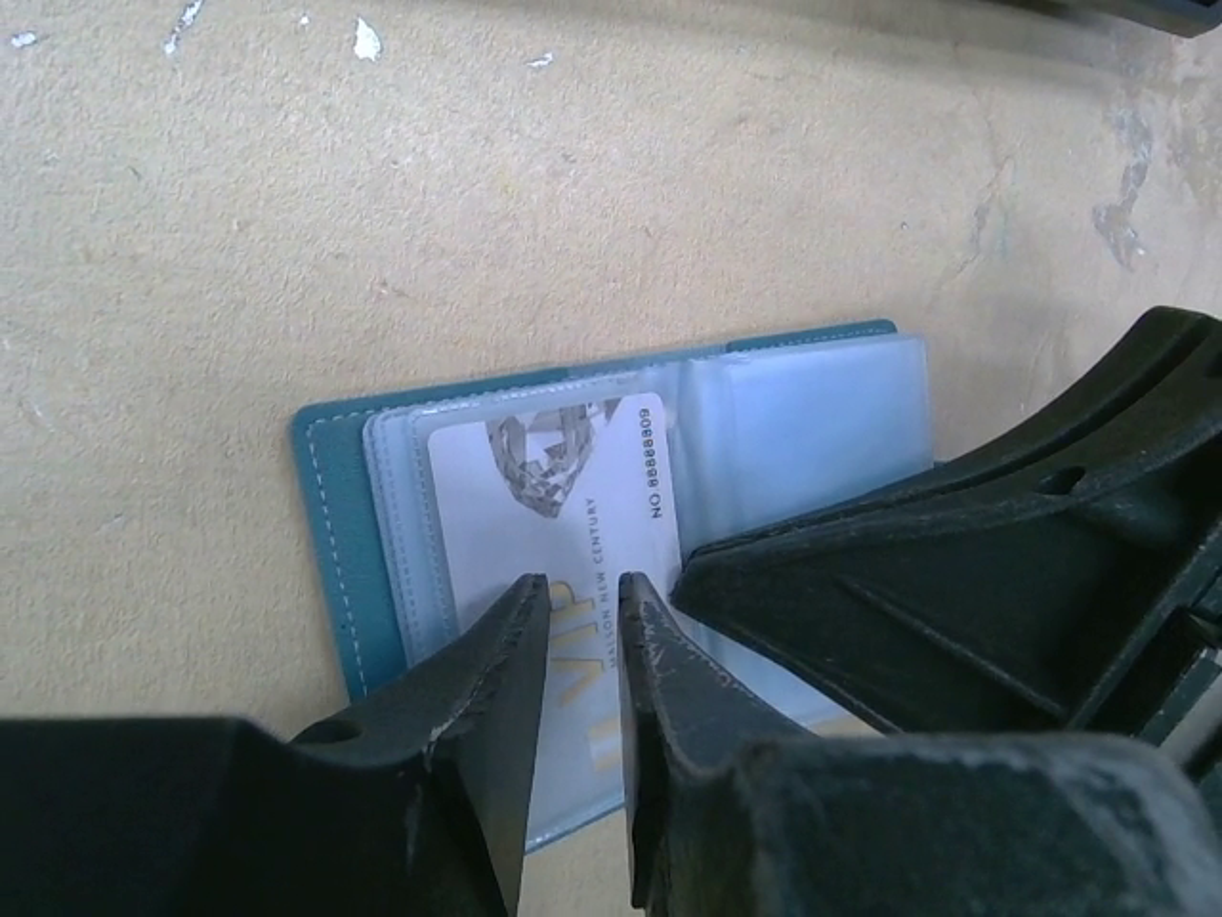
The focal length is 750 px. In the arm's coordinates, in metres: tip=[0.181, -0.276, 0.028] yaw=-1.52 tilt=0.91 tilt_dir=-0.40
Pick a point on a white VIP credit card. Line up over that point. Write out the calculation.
White VIP credit card: at (558, 491)
Spot straight below the gripper: (557, 581)
Error right in the picture ≈ 0.000 m
Error up in the picture ≈ 0.019 m
Picture right, in the arm's axes = (cos(yaw), sin(yaw)) = (cos(-1.52), sin(-1.52)) = (0.051, -0.999)
Picture up, in the arm's axes = (-sin(yaw), cos(yaw)) = (0.999, 0.051)
Move = error right × picture right + error up × picture up = 0.000 × (0.051, -0.999) + 0.019 × (0.999, 0.051) = (0.019, 0.001) m
Goal = tip + move = (0.181, -0.276) + (0.019, 0.001) = (0.200, -0.275) m
Length of the move = √(0.019² + 0.001²) = 0.019 m
Lined up before the move (within 0.02 m)? 0.019 < 0.02, so yes
